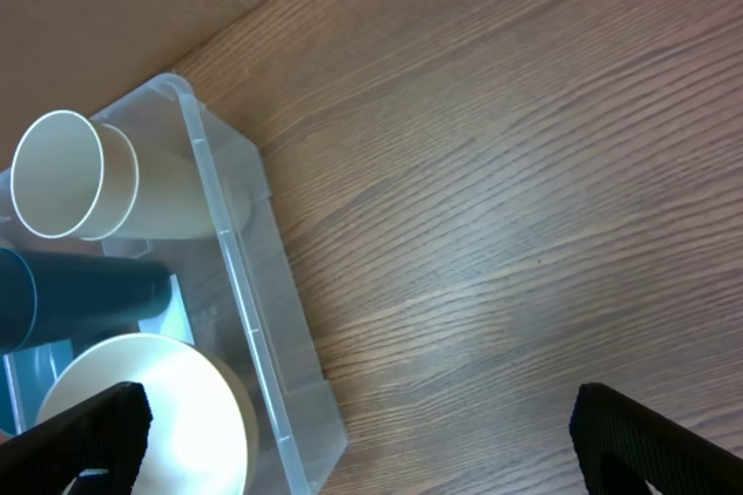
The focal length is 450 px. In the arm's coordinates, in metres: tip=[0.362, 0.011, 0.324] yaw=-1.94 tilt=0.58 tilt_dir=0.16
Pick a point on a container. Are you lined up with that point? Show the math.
Container: at (160, 114)
Spot straight below the gripper: (470, 305)
Error right in the picture ≈ -0.260 m
Error up in the picture ≈ 0.172 m
Picture right, in the arm's axes = (cos(yaw), sin(yaw)) = (cos(-1.94), sin(-1.94)) = (-0.361, -0.933)
Picture up, in the arm's axes = (-sin(yaw), cos(yaw)) = (0.933, -0.361)
Move = error right * picture right + error up * picture up = -0.260 * (-0.361, -0.933) + 0.172 * (0.933, -0.361) = (0.254, 0.180) m
New position = tip + move = (0.362, 0.011) + (0.254, 0.180) = (0.616, 0.191) m
Distance to move = sqrt(0.254^2 + 0.180^2) = 0.311 m
Lined up (within 0.02 m)? 0.311 >= 0.02, so no
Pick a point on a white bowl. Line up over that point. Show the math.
White bowl: at (200, 455)
Spot straight below the gripper: (470, 305)
Error right in the picture ≈ -0.208 m
Error up in the picture ≈ -0.121 m
Picture right, in the arm's axes = (cos(yaw), sin(yaw)) = (cos(-1.94), sin(-1.94)) = (-0.361, -0.933)
Picture up, in the arm's axes = (-sin(yaw), cos(yaw)) = (0.933, -0.361)
Move = error right * picture right + error up * picture up = -0.208 * (-0.361, -0.933) + (-0.121) * (0.933, -0.361) = (-0.038, 0.238) m
New position = tip + move = (0.362, 0.011) + (-0.038, 0.238) = (0.324, 0.249) m
Distance to move = sqrt((-0.038)^2 + 0.238^2) = 0.241 m
Lined up before the move (within 0.02 m)? 0.241 >= 0.02, so no
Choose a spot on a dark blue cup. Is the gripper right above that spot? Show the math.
Dark blue cup: at (7, 300)
Spot straight below the gripper: (470, 305)
Error right in the picture ≈ -0.323 m
Error up in the picture ≈ 0.008 m
Picture right, in the arm's axes = (cos(yaw), sin(yaw)) = (cos(-1.94), sin(-1.94)) = (-0.361, -0.933)
Picture up, in the arm's axes = (-sin(yaw), cos(yaw)) = (0.933, -0.361)
Move = error right * picture right + error up * picture up = -0.323 * (-0.361, -0.933) + 0.008 * (0.933, -0.361) = (0.124, 0.298) m
New position = tip + move = (0.362, 0.011) + (0.124, 0.298) = (0.486, 0.309) m
Distance to move = sqrt(0.124^2 + 0.298^2) = 0.323 m
Lined up (within 0.02 m)? 0.323 >= 0.02, so no
